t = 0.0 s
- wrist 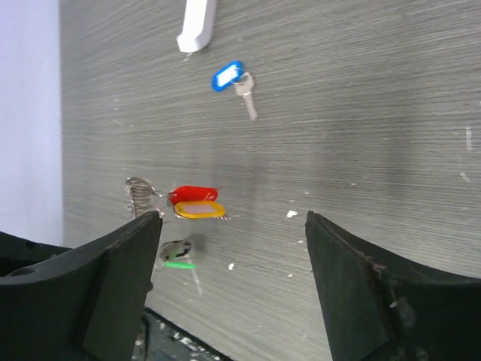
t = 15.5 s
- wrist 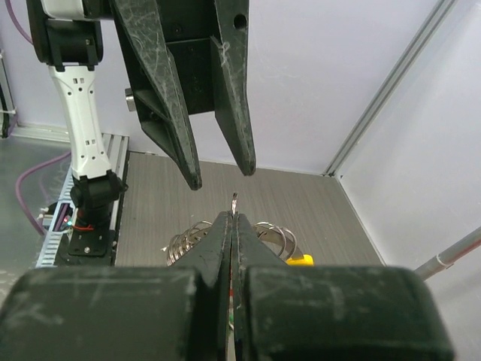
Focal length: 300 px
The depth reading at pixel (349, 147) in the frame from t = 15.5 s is 102.4 cm.
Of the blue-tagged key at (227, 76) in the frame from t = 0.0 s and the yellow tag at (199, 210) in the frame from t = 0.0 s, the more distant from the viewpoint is the blue-tagged key.
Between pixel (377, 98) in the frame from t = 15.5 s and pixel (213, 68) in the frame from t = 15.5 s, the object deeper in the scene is pixel (377, 98) in the frame from t = 15.5 s.
